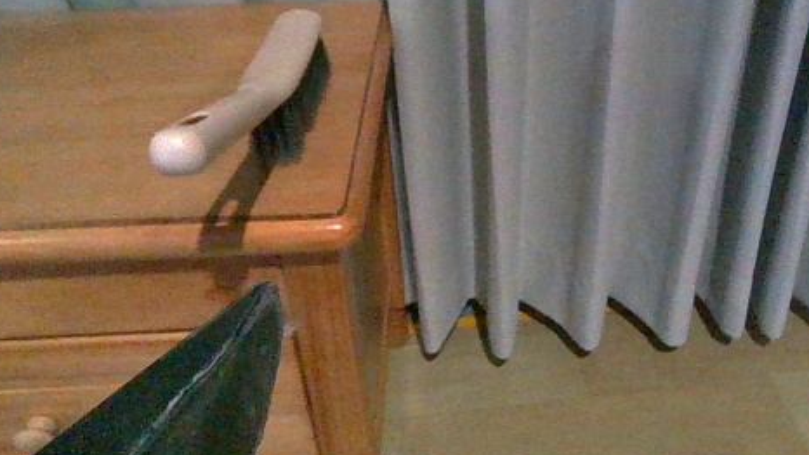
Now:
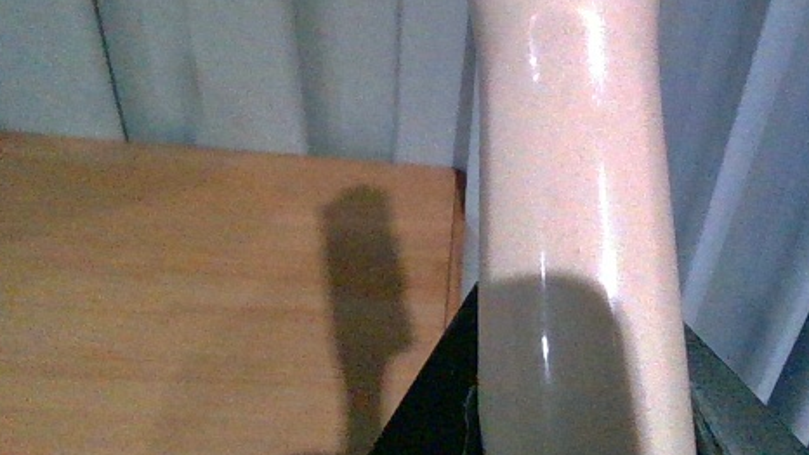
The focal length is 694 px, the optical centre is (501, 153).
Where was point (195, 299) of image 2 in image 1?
[139, 98]
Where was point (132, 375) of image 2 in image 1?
[82, 144]
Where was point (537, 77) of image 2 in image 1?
out of view
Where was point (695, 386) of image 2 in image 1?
on the gripper
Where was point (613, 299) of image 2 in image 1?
out of view
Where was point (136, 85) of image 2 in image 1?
out of view
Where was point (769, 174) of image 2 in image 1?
out of view
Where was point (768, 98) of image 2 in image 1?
out of view
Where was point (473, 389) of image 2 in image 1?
on the gripper
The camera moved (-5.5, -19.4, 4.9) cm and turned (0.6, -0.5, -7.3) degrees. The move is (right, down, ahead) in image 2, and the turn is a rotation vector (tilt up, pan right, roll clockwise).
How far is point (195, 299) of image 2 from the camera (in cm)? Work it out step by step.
In image 1: (139, 98)
Lens distortion: small
Without the rotation = (139, 98) rotated by (-0.6, 0.5, 7.3) degrees = (156, 61)
Shift in y = 61 - 299 = -238 px
Pixels from centre = 61 - 153 = -92 px
Depth = (focal length × move down - pixels from centre × move ahead) / shift = (694 × (-19.4) - (-92) × 4.9) / (-238) = (-13463.6 - (-450.8)) / (-238) = -13012.8 / (-238) = 54.7 cm
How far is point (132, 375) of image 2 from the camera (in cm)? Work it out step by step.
In image 1: (82, 144)
Lens distortion: small
Without the rotation = (82, 144) rotated by (-0.6, 0.5, 7.3) degrees = (94, 99)
Shift in y = 99 - 375 = -276 px
Pixels from centre = 99 - 153 = -54 px
Depth = (focal length × move down - pixels from centre × move ahead) / shift = (694 × (-19.4) - (-54) × 4.9) / (-276) = (-13463.6 - (-264.6)) / (-276) = -13199 / (-276) = 47.8 cm
